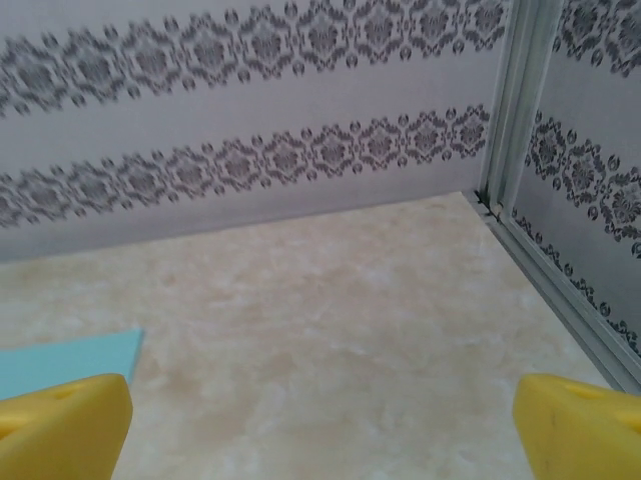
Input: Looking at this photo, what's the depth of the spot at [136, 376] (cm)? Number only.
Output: 34
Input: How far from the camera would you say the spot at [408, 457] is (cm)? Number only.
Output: 27
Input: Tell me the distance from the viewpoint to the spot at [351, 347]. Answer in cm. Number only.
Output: 35
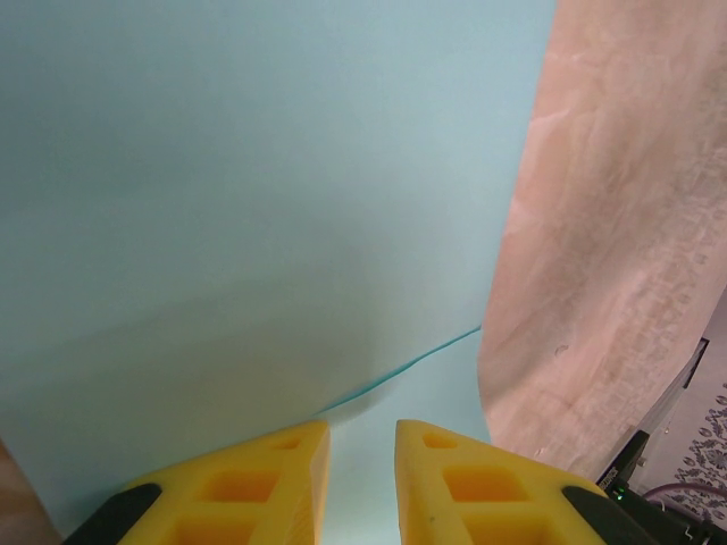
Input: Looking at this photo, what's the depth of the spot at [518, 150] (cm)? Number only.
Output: 10
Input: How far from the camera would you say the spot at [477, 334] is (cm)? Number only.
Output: 12
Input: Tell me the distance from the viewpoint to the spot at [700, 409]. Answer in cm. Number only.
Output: 62
